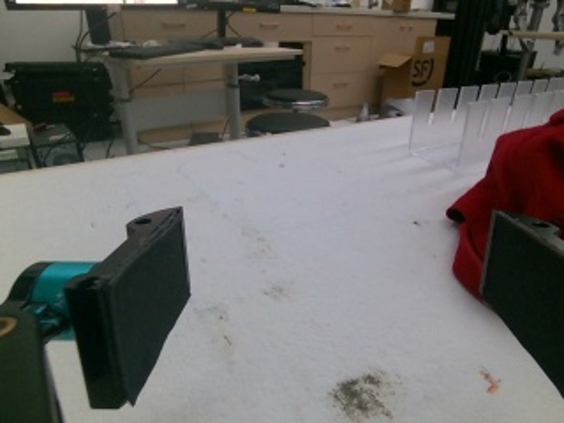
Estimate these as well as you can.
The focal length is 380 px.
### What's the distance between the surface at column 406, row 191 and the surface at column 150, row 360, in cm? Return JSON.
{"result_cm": 29.2}

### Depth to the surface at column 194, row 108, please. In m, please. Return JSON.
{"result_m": 2.005}

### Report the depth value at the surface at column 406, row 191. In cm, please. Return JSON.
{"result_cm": 33.4}

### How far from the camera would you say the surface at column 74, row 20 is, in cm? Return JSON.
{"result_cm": 266.8}

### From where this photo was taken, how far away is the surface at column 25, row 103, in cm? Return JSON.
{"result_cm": 239.4}

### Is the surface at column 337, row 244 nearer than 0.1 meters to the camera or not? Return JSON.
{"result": false}

